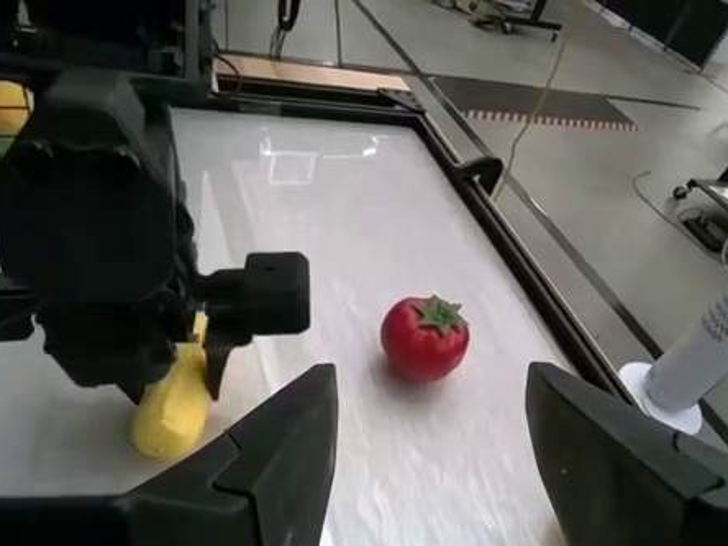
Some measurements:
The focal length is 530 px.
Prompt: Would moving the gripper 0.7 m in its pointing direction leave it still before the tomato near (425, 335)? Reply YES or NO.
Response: NO.

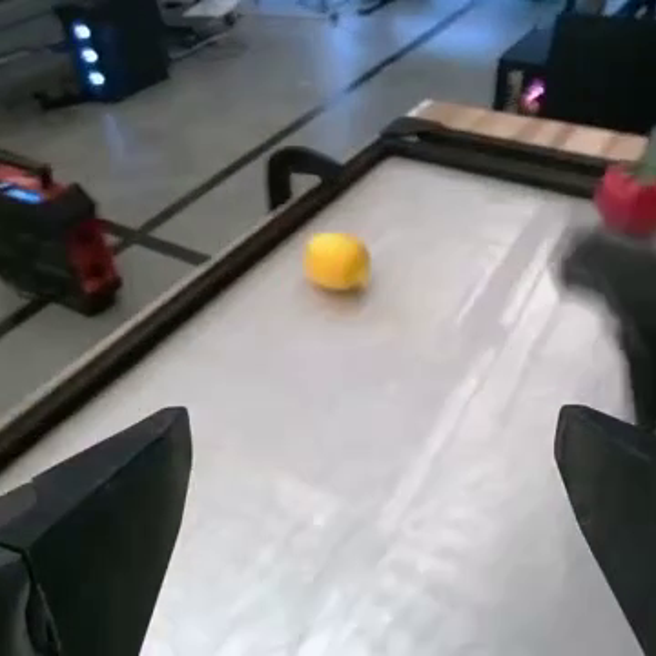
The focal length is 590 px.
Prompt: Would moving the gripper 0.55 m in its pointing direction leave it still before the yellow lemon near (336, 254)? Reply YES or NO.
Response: NO.

